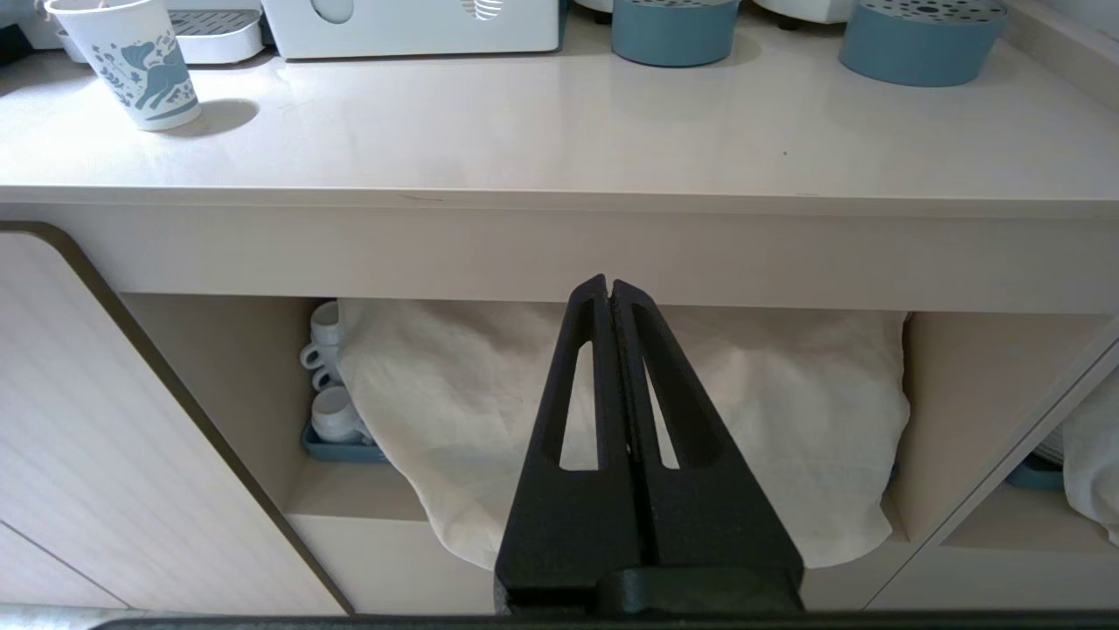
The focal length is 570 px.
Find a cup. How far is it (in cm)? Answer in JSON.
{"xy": [336, 421], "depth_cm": 76.0}
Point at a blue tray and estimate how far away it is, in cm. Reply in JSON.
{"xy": [359, 453], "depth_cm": 78.1}
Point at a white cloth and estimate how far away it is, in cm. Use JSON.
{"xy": [444, 361], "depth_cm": 70.7}
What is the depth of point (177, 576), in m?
0.86
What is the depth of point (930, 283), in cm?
41.1
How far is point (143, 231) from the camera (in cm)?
43.4
